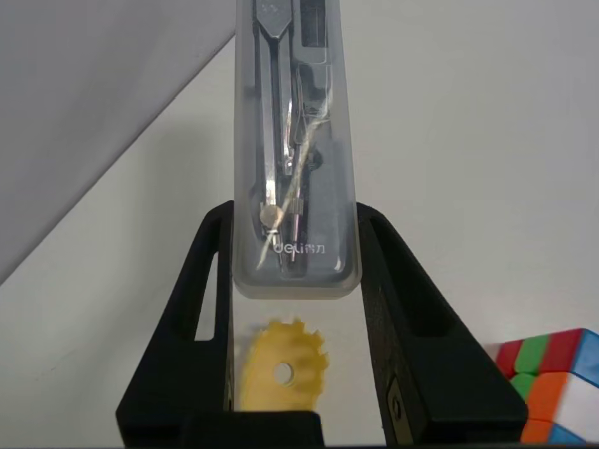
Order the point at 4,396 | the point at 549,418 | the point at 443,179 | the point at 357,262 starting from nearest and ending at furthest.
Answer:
the point at 357,262 → the point at 549,418 → the point at 4,396 → the point at 443,179

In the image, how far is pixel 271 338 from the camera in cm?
20.6

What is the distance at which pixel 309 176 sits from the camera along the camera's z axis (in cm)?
11.4

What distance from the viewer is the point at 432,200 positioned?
0.247m

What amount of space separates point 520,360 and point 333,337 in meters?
0.083

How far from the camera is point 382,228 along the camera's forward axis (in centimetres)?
10.8

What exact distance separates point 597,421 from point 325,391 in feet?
0.345

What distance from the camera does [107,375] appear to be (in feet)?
0.655

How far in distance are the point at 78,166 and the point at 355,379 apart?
7.47 inches

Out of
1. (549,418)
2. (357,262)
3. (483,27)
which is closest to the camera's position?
(357,262)

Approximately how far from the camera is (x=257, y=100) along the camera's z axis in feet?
0.388

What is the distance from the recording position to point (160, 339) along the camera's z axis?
7.6 centimetres

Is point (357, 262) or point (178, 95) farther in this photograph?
point (178, 95)

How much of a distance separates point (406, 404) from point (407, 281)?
0.091 ft

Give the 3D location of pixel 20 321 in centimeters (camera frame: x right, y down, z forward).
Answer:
(-15.2, 5.3, 20.8)

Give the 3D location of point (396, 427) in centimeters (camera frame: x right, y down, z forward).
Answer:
(1.8, 3.7, 7.7)

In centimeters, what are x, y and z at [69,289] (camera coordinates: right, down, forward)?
(-12.8, 3.6, 21.6)

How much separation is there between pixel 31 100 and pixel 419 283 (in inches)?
7.13

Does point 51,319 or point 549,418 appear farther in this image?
point 51,319

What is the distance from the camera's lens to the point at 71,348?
0.204 metres

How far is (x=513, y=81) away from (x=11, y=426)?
0.356m

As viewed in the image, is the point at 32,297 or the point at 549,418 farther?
the point at 32,297

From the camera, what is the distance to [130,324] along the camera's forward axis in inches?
8.29
